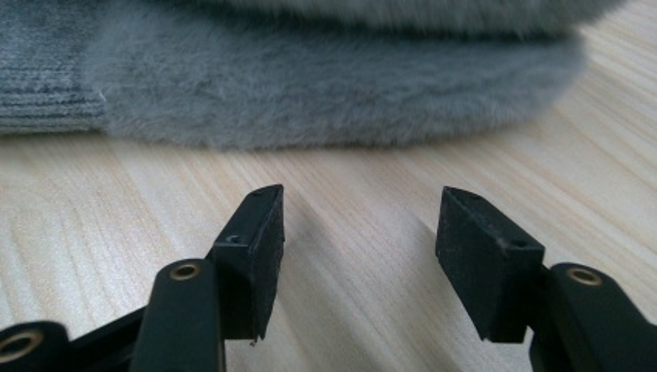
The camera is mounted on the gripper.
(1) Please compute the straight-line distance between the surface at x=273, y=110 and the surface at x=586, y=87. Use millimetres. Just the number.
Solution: 134
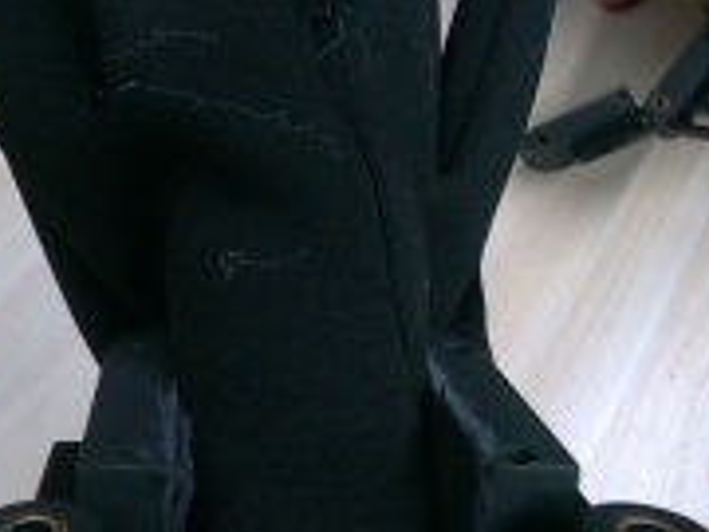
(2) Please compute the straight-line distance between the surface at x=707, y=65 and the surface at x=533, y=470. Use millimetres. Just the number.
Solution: 244
